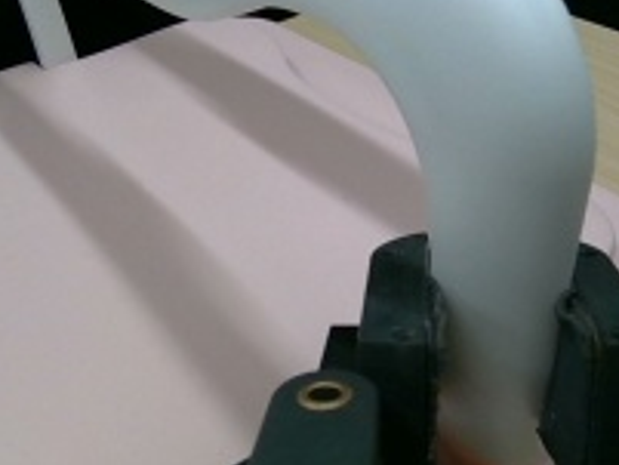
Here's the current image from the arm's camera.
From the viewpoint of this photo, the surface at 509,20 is 70 millimeters away.
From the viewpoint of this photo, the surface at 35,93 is 235 millimeters away.
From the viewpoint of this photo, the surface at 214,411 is 113 millimeters away.
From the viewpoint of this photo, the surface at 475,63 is 72 millimeters away.
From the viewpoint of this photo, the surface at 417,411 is 74 millimeters away.
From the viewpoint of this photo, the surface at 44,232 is 180 millimeters away.
